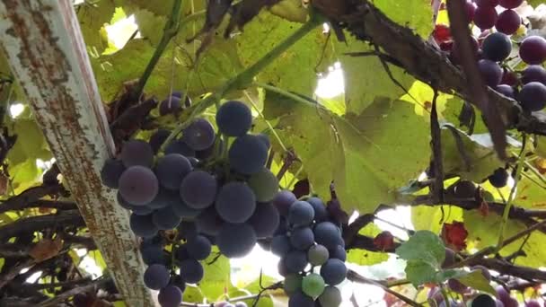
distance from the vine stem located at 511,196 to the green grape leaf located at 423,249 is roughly seven centimetres
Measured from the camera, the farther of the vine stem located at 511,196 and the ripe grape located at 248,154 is the vine stem.
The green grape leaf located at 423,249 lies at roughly sixty-five centimetres from the camera.
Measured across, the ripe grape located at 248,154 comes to two centimetres.
